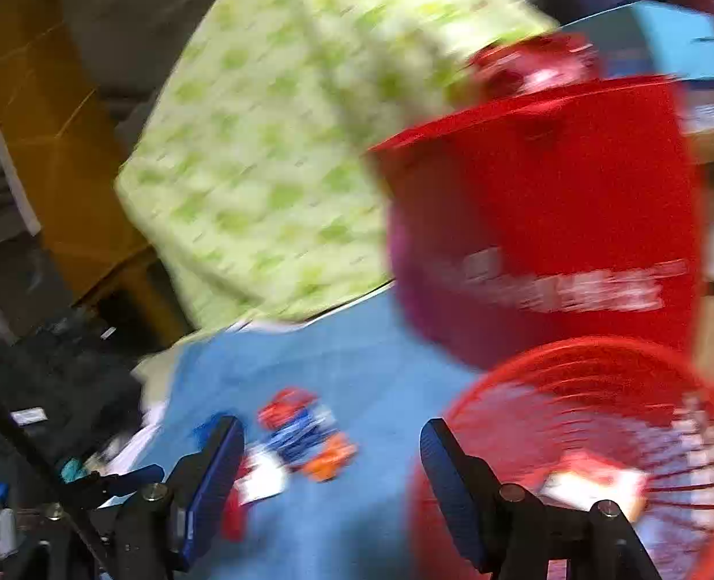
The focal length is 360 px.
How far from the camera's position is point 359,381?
24.14 inches

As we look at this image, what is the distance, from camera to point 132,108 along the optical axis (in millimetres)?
3154

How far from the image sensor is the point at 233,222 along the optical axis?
115.1 centimetres

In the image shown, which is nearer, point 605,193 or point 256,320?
point 605,193

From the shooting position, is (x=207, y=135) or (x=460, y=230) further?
(x=207, y=135)

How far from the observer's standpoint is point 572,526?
6.3 centimetres

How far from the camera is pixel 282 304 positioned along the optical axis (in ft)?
3.522

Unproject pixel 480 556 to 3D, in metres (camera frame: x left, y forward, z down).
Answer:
(-0.031, 0.062, 0.061)

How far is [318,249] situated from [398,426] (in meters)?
0.734

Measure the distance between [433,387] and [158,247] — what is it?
1.176 metres

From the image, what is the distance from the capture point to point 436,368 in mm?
548

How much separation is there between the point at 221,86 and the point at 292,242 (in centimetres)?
62.9

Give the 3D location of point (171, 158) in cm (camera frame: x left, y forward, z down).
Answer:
(67.6, 112.4, -50.9)

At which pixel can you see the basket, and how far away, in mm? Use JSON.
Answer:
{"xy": [581, 474], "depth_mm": 241}

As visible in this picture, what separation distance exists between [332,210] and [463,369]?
2.451ft

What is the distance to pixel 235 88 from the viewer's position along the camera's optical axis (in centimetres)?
102.1

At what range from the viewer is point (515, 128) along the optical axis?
20.5 centimetres

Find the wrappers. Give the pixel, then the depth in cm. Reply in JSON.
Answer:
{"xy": [299, 445], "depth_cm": 46.0}

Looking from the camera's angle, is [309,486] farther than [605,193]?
Yes
